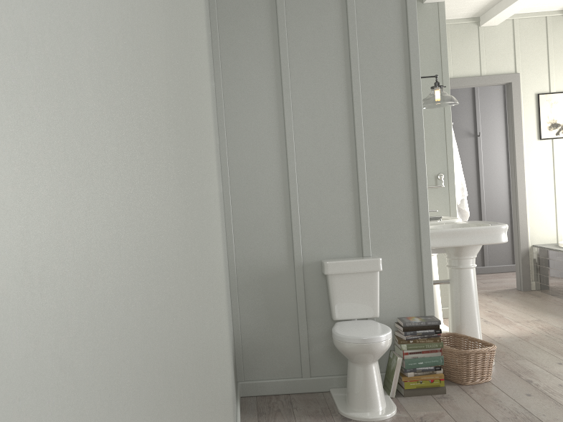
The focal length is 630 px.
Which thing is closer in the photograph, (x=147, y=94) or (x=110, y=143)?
(x=110, y=143)

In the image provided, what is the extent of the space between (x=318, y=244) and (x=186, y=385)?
109 inches

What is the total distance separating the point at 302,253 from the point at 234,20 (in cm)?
141

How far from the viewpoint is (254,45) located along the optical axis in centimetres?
368

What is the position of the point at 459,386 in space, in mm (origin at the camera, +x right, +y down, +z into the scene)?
(1020, 1016, 3756)

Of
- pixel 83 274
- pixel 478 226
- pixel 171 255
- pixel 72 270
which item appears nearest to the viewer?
pixel 72 270

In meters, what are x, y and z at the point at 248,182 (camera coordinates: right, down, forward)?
(-0.19, -0.17, 3.70)

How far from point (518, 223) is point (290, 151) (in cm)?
379

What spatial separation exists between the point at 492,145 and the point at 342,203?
481 cm

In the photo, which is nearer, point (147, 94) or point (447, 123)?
point (147, 94)

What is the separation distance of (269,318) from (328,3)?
6.08 ft

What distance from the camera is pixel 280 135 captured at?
3706 millimetres

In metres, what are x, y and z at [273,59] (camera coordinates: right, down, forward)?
(-0.05, -0.88, 3.69)

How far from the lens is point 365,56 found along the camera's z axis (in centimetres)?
373

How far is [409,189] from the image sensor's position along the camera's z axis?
12.3ft

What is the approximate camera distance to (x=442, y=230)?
3.94 meters

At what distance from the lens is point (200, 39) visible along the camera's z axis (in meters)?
2.31

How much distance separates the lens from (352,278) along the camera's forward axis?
11.9ft

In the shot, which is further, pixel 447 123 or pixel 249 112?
pixel 447 123

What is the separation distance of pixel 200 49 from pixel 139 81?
1.59m

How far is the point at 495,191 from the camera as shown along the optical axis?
799 cm

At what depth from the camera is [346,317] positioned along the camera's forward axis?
12.0 ft

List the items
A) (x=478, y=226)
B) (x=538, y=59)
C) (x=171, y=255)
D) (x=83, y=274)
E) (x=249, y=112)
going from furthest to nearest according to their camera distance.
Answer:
(x=538, y=59), (x=478, y=226), (x=249, y=112), (x=171, y=255), (x=83, y=274)
